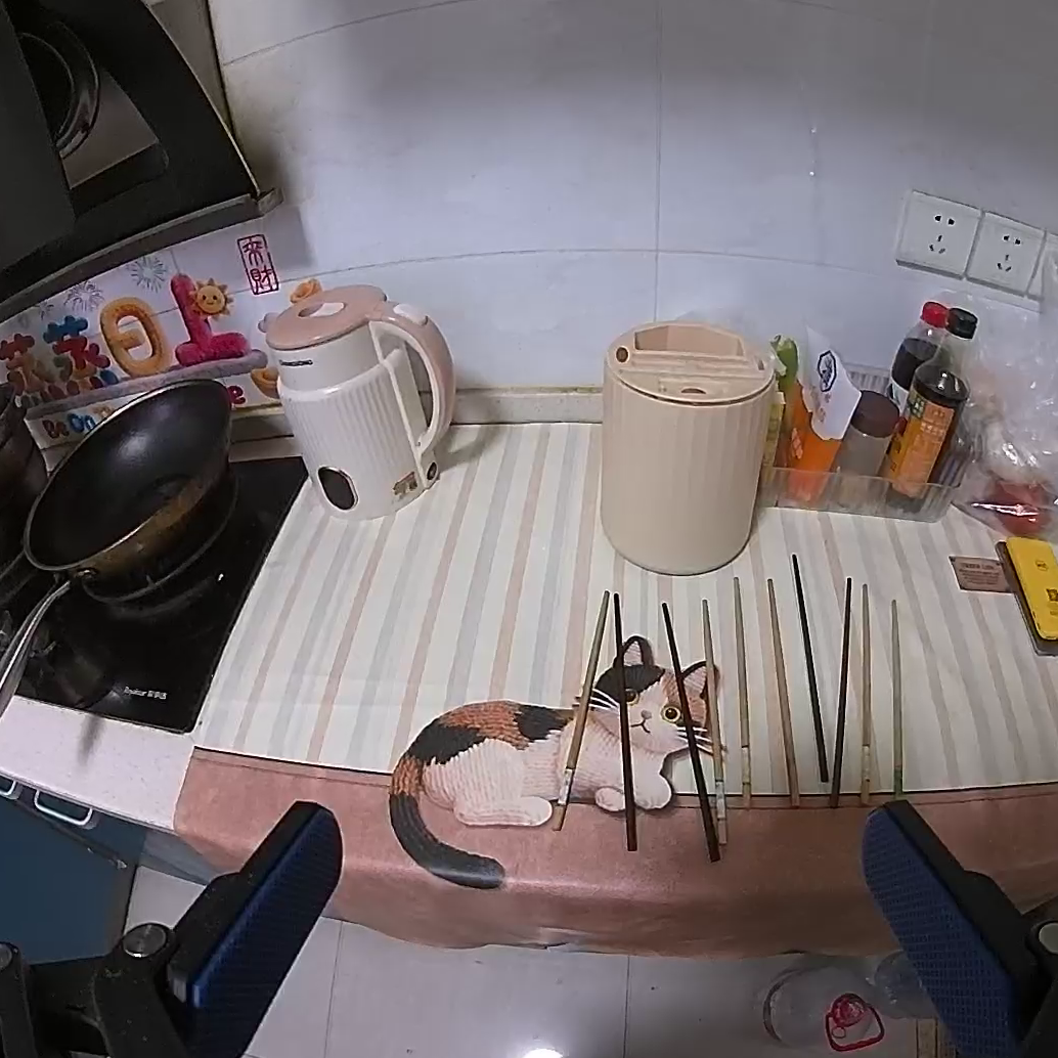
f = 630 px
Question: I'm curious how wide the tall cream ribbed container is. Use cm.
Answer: 15.1 centimetres

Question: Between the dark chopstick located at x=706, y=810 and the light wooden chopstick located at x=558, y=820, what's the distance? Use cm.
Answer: 12.1 centimetres

